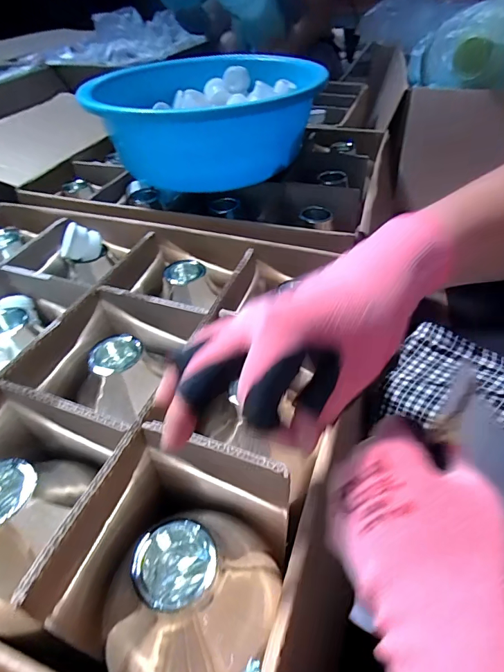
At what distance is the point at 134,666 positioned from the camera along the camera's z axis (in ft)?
0.819

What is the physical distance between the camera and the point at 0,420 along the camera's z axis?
1.169ft

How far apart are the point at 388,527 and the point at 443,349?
272 mm

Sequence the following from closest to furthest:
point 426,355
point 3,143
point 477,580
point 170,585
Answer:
point 477,580
point 170,585
point 426,355
point 3,143

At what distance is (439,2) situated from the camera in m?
1.058

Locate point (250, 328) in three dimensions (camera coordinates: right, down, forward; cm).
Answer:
(0.0, -0.3, 18.3)

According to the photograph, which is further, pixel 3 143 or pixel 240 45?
pixel 240 45

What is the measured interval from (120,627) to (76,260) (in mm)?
400

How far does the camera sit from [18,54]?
3.731 ft

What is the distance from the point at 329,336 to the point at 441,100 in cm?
83.3

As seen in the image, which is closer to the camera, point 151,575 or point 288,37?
point 151,575

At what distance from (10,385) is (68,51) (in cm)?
133.2

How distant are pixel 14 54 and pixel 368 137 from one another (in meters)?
1.069

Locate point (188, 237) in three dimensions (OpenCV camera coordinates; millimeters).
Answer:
(-86, -134, 530)

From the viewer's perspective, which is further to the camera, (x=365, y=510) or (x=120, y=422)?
(x=120, y=422)

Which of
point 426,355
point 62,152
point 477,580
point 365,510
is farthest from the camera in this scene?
point 62,152

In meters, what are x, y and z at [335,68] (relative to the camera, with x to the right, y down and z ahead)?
(0.314, -1.004, 1.473)

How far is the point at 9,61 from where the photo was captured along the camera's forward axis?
1125 mm

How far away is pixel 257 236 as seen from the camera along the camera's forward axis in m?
0.502

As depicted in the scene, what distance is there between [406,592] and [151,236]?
0.481 meters

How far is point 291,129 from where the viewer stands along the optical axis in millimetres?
566

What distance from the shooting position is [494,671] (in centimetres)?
13.3

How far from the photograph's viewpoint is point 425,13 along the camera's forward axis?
1093 mm
